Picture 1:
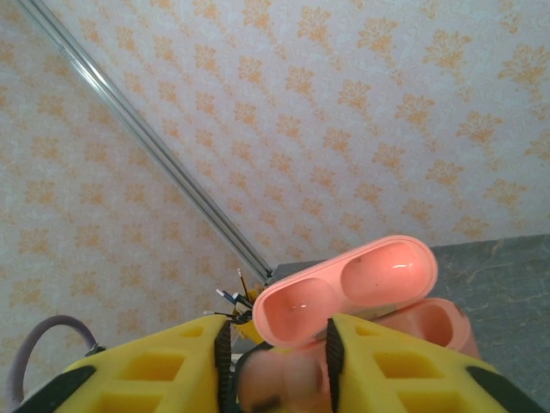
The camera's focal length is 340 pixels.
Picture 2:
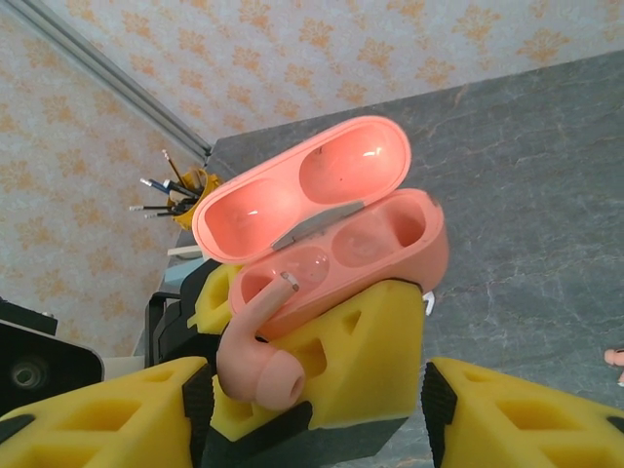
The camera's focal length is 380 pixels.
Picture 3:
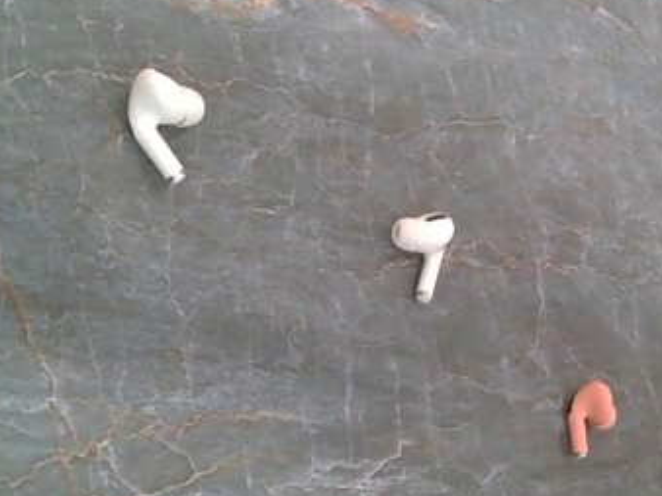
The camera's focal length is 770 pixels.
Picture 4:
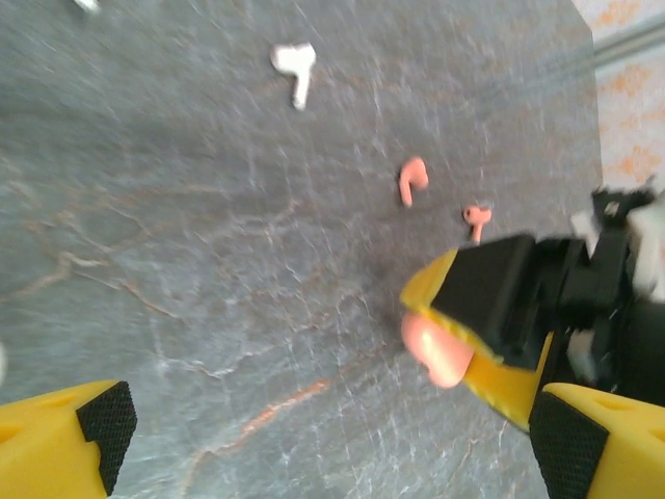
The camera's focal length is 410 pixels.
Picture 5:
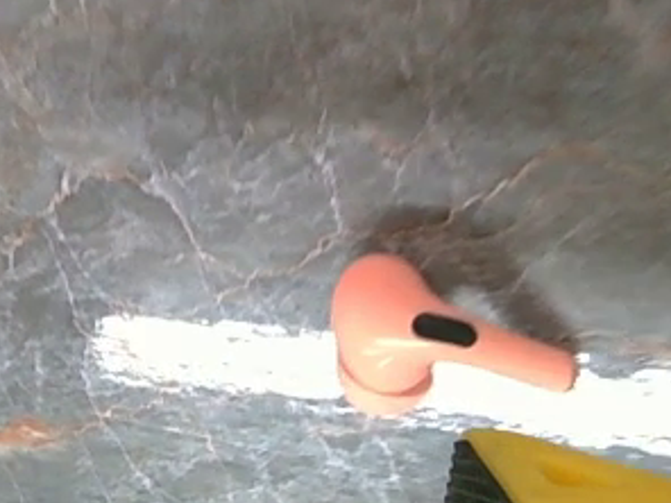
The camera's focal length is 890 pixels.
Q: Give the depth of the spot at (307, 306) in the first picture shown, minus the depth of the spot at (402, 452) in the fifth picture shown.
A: -2.6 centimetres
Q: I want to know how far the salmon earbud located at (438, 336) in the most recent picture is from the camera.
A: 11.6 centimetres
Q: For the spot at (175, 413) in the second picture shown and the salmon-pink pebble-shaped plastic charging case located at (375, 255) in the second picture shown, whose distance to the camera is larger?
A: the salmon-pink pebble-shaped plastic charging case located at (375, 255) in the second picture shown
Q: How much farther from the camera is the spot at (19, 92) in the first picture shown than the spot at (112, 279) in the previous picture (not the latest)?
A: 50.2 centimetres
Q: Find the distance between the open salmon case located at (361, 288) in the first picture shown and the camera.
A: 10.9 centimetres
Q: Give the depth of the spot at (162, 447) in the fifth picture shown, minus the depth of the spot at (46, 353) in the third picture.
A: -5.3 centimetres
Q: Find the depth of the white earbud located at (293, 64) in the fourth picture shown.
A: 21.2 centimetres
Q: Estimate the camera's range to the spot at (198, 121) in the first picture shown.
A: 73.4 centimetres
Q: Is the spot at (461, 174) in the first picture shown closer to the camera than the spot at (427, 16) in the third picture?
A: no
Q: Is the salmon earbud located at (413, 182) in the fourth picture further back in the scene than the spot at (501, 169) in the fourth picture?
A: no
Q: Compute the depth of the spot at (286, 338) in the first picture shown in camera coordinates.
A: 11.1 centimetres
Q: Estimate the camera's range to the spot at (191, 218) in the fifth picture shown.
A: 13.4 centimetres
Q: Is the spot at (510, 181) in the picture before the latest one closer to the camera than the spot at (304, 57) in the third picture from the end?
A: no
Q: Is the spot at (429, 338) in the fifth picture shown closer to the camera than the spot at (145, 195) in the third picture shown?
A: yes
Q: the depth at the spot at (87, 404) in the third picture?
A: 20.7 centimetres
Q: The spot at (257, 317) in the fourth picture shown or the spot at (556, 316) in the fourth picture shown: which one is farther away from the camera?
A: the spot at (257, 317) in the fourth picture shown
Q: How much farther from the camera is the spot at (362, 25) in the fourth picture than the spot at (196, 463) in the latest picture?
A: 11.6 centimetres
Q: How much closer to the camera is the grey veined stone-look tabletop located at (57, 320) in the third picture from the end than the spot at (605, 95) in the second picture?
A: 25.6 centimetres
